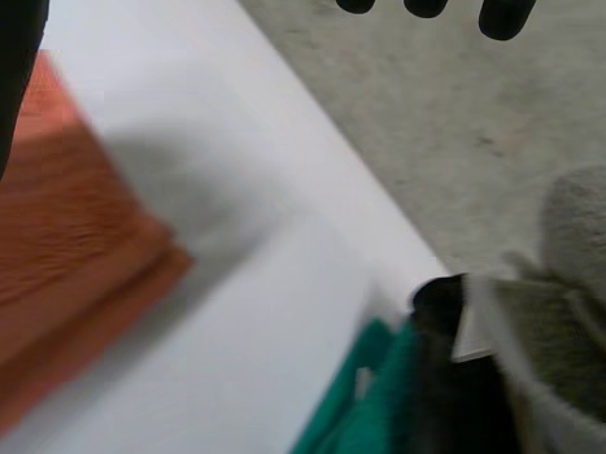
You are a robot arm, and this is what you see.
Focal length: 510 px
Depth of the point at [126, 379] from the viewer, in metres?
I'd estimate 0.171m.

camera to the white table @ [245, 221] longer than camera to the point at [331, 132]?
No.

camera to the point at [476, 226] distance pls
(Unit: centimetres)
Approximately 55.0cm.

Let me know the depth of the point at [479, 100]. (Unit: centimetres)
Somewhere near 50.3cm.

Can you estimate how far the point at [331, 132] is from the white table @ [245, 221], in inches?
Looks like 9.9in.

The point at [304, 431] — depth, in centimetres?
It's about 22.4cm away.

